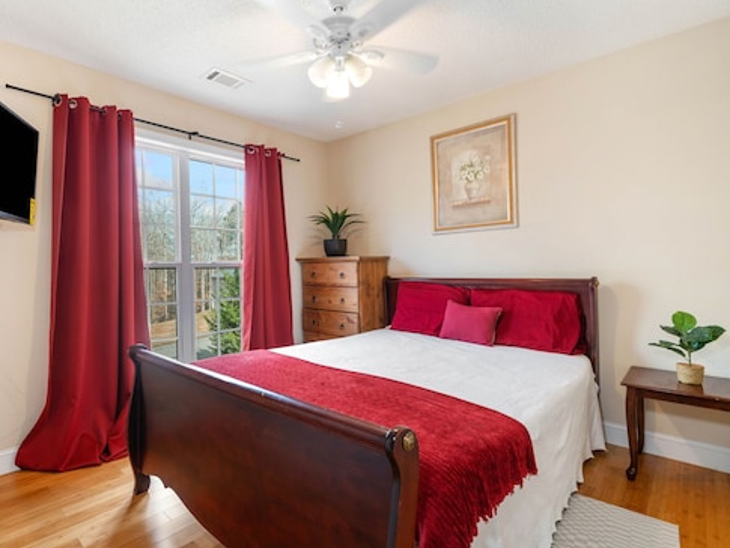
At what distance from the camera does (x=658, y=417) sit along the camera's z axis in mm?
2645

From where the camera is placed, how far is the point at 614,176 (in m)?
2.76

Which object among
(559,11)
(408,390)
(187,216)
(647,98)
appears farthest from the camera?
(187,216)

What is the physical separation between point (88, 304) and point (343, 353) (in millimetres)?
1643

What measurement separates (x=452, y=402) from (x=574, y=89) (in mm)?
2413

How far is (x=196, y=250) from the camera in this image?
126 inches

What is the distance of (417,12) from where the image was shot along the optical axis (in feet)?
6.91

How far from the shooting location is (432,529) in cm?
108

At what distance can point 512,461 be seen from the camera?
4.64 feet

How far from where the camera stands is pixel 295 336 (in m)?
3.90

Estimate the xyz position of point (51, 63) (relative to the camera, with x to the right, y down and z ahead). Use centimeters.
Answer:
(-198, -133, 228)

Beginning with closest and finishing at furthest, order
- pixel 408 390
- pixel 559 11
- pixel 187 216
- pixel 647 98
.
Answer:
1. pixel 408 390
2. pixel 559 11
3. pixel 647 98
4. pixel 187 216

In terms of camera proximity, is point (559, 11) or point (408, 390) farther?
point (559, 11)

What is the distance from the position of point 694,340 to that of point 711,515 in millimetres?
811

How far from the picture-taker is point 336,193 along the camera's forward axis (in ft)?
14.0

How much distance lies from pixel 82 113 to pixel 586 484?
3.68 meters

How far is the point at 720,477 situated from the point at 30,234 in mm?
4186

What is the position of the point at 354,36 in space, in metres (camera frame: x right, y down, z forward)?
(-0.06, -1.14, 1.88)

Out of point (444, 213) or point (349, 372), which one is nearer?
point (349, 372)

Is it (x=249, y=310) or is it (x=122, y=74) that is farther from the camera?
(x=249, y=310)

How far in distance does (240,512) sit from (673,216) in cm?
284

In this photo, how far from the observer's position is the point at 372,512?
1.02m

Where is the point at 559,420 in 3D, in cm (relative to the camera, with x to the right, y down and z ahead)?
(85, 65, 189)
